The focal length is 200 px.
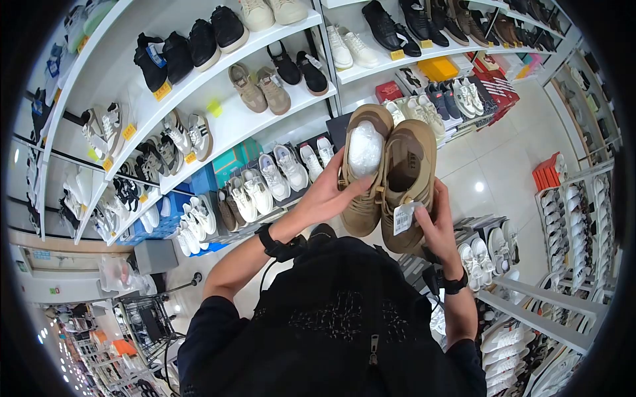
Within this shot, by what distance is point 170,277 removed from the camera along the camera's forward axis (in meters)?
1.591

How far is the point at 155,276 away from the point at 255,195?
5.631ft

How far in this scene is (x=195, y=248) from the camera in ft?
4.175

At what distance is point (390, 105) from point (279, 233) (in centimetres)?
97.8

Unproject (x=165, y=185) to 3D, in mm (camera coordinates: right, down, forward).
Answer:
(-858, -68, 924)

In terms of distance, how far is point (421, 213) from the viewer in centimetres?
29.3

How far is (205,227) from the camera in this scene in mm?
1113

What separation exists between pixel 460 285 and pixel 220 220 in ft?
4.203

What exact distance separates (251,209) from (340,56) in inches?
34.23

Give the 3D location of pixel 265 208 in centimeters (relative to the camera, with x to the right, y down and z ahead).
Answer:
(-27.4, 5.9, 106.3)

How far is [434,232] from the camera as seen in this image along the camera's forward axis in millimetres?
299

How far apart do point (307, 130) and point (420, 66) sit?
1077mm

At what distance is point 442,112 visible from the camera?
98.0 cm

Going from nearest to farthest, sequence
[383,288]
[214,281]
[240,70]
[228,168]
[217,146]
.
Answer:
[383,288], [214,281], [240,70], [217,146], [228,168]

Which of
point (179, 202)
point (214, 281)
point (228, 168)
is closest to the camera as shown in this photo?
point (214, 281)

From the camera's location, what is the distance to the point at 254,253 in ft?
1.165

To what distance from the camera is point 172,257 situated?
1.650 m

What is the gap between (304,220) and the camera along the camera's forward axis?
0.326 m

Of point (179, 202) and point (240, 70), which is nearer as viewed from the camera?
point (240, 70)

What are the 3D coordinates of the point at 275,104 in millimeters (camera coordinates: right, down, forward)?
(-178, -397, 796)

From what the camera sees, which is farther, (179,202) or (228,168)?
(179,202)

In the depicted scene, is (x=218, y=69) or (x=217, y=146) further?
(x=217, y=146)

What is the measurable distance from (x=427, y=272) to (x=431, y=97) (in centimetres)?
107.4
